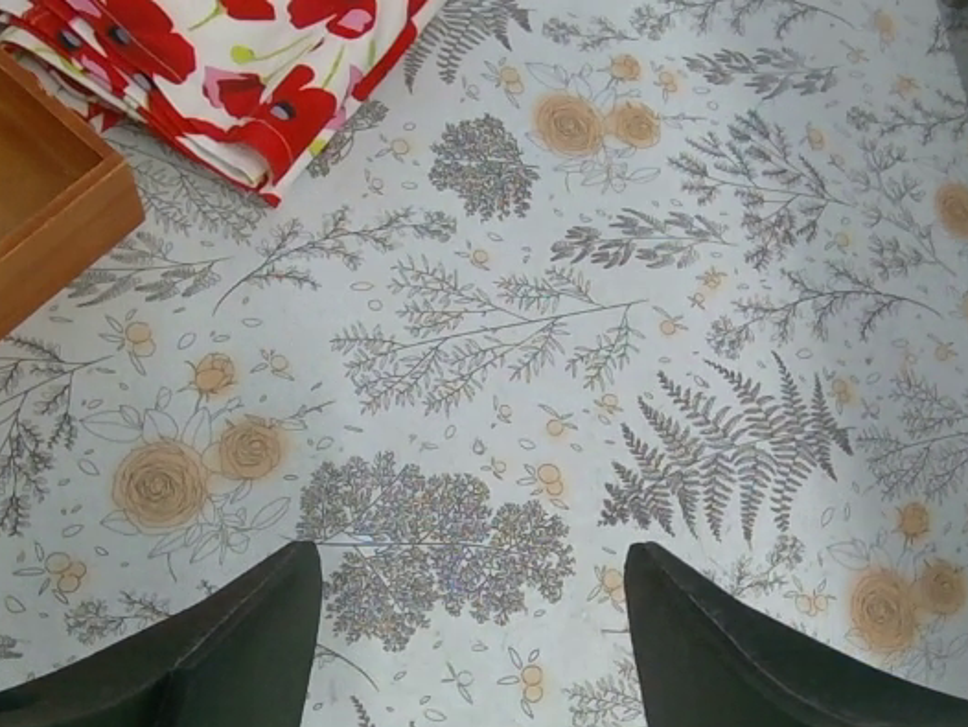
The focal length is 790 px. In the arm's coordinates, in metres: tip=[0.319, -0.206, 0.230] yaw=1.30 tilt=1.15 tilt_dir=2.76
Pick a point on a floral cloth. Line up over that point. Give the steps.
Floral cloth: pixel (242, 74)
Going straight down, the gripper lands at: (358, 614)
Offset right in the image: about -0.070 m
Offset up in the image: about 0.244 m
Image right, in the arm's axes = (cos(yaw), sin(yaw)) = (cos(1.30), sin(1.30)) = (0.267, 0.964)
Image up, in the arm's axes = (-sin(yaw), cos(yaw)) = (-0.964, 0.267)
Move = offset right * image right + offset up * image up = -0.070 * (0.267, 0.964) + 0.244 * (-0.964, 0.267) = (-0.254, -0.002) m
Goal = tip + move = (0.319, -0.206) + (-0.254, -0.002) = (0.065, -0.208) m
Distance to move = sqrt((-0.254)^2 + (-0.002)^2) = 0.254 m
Lined up before moving (within 0.02 m)? 0.254 >= 0.02, so no
